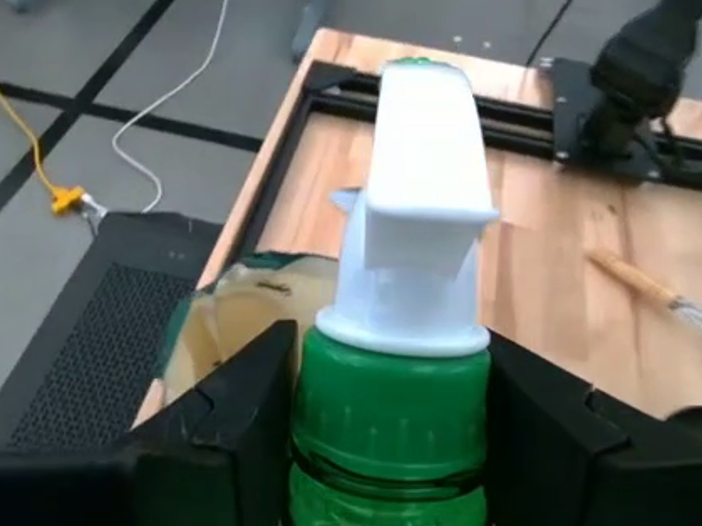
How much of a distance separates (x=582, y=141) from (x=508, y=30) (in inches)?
78.26

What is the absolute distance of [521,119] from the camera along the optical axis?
2.273 ft

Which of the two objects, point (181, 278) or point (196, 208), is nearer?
point (181, 278)

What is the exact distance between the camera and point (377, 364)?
3.02 inches

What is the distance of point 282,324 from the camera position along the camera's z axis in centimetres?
10.3

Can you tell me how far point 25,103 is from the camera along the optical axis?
1.852 m

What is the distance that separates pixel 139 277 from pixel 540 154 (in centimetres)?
53.5

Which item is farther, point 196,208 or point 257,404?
point 196,208

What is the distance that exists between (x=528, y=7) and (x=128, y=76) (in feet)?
5.936

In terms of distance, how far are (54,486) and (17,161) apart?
1987 millimetres

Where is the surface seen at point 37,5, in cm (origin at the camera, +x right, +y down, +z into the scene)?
(-131.5, -107.9, 218.8)

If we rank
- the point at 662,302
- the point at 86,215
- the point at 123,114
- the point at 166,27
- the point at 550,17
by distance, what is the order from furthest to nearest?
the point at 550,17
the point at 166,27
the point at 123,114
the point at 86,215
the point at 662,302

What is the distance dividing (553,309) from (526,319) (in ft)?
0.106

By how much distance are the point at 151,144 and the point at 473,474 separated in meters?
1.900

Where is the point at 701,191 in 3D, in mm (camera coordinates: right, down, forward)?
(422, -86, 665)

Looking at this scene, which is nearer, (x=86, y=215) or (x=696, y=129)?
(x=696, y=129)

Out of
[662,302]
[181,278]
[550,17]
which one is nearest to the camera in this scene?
[662,302]

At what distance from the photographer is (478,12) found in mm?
2449

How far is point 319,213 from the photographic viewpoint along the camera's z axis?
59.1cm

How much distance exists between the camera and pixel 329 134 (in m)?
0.665

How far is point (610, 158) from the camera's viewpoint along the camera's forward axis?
0.650 meters

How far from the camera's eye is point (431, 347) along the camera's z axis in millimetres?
77

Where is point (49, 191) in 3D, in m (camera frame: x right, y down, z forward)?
(-0.934, -0.220, 1.630)
